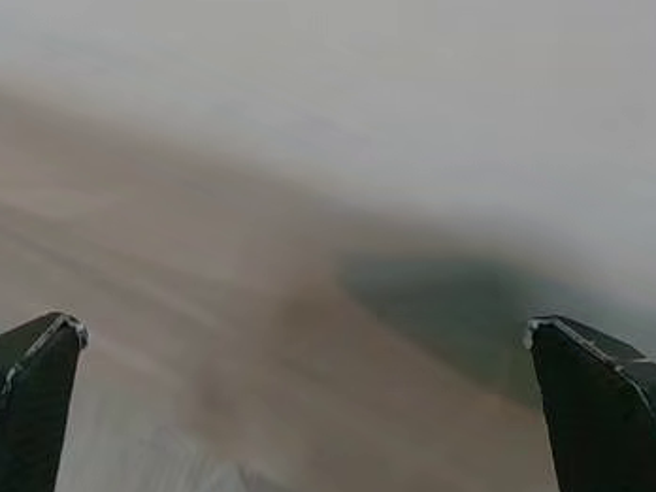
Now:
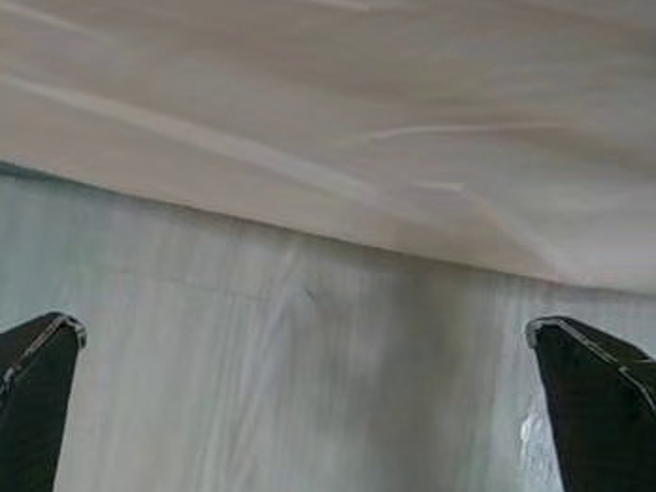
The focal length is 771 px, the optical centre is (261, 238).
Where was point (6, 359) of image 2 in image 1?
on the gripper
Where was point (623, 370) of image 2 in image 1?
on the gripper
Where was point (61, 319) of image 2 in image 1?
on the gripper
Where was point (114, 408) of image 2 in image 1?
out of view
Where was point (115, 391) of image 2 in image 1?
out of view
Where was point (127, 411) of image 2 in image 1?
out of view
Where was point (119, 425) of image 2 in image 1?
out of view
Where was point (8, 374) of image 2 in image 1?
on the gripper
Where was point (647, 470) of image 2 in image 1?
on the gripper
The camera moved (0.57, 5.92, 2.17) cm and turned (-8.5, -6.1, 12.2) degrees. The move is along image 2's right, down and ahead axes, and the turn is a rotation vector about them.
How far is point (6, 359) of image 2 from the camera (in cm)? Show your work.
Match in image 1: it moves with the camera, so can't triangulate
Depth by eye ~ 8.9 cm
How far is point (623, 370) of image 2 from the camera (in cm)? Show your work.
Match in image 1: it moves with the camera, so can't triangulate
Depth by eye ~ 9.0 cm
